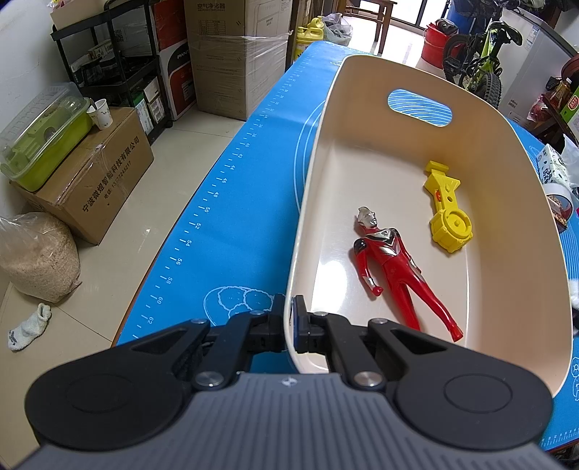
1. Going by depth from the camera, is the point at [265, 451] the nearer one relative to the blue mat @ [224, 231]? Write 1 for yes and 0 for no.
1
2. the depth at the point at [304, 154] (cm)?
30.7 centimeters
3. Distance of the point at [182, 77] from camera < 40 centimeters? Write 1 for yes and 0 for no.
0
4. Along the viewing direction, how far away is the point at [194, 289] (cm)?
21.9 centimeters
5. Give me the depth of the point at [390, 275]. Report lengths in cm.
22.4 centimeters
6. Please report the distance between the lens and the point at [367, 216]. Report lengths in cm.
24.6 centimeters
